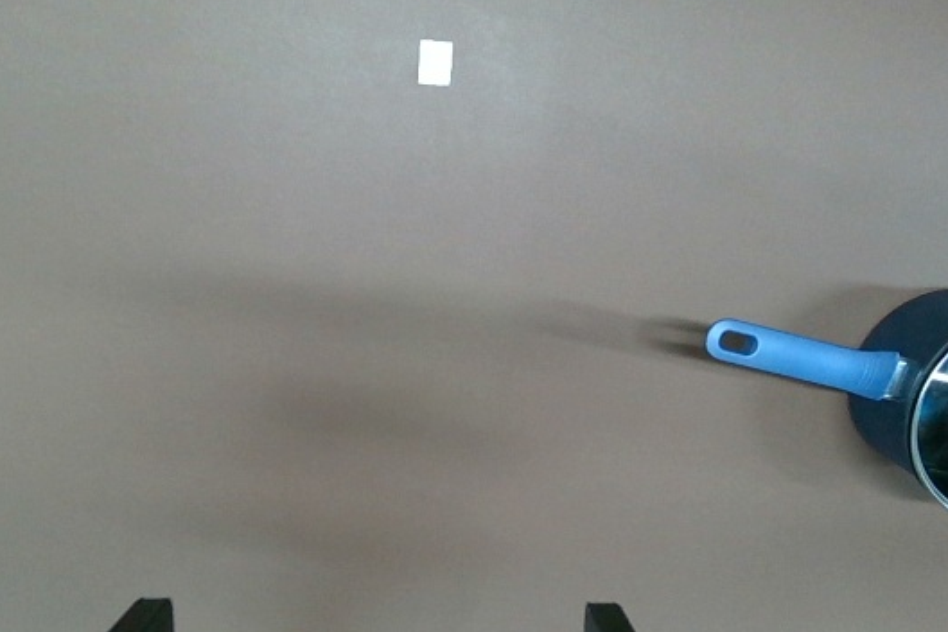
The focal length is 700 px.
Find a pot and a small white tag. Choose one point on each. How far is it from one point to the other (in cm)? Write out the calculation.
Pot: pixel (907, 397), depth: about 51.3 cm
Small white tag: pixel (435, 65), depth: about 51.0 cm
Gap across the image: about 42.8 cm
Depth gap = 51.3 - 51.0 = 0.3 cm
Distance = sqrt(gap across the image^2 + depth gap^2) = sqrt(42.8^2 + 0.3^2) = 42.8 cm
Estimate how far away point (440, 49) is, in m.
0.51
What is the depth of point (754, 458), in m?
0.61
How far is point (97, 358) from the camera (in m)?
0.57
